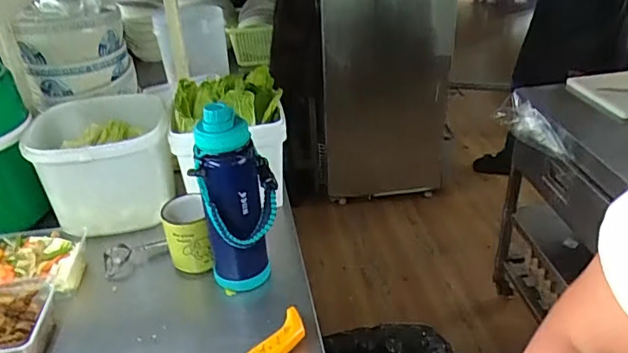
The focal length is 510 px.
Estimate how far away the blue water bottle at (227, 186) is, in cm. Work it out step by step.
Endpoints: (211, 102), (259, 287)
Real span: about 25.5 cm
Span in pixels = sqrt((259 - 211)^2 + (287 - 102)^2) = 191 px
Distance from the camera = focal length * real span / span in pixels = 510 * 25.5 / 191 = 68.1 cm
